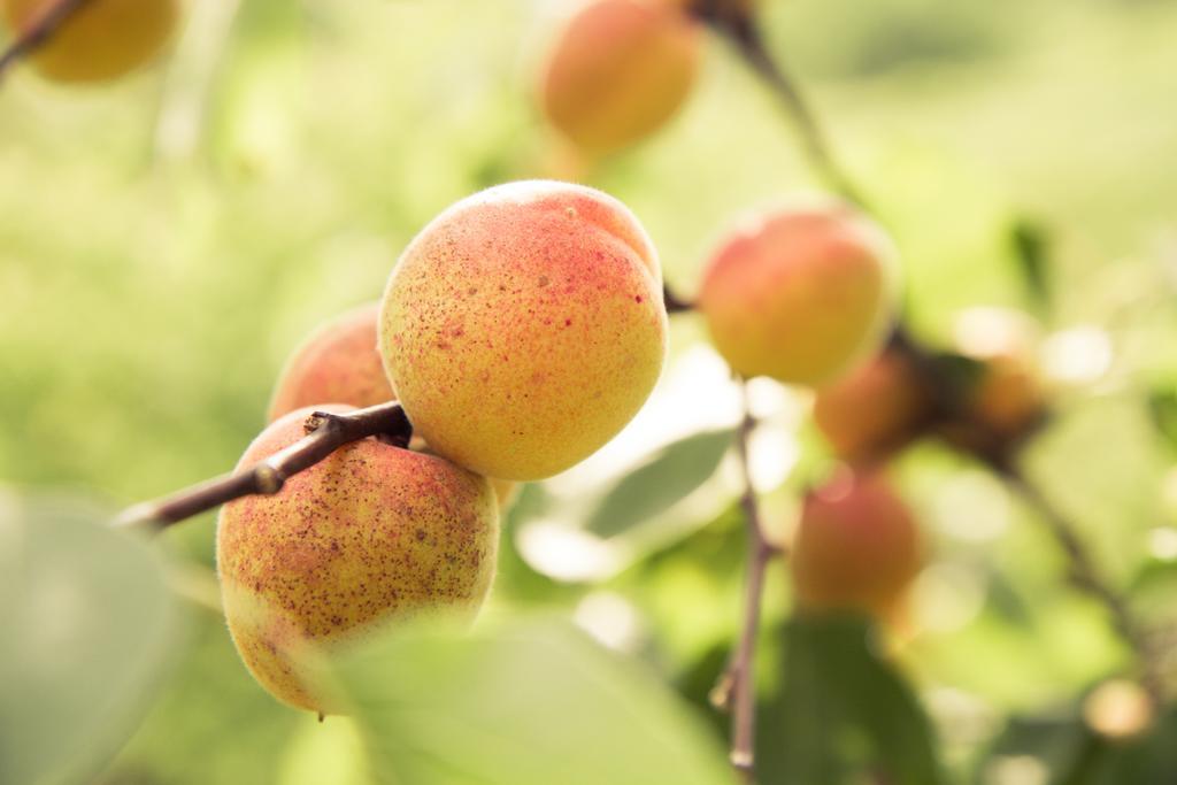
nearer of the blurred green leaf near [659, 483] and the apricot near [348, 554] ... The apricot.
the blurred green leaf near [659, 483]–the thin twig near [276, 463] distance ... 14.2 cm.
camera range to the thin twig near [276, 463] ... 27.1 cm.
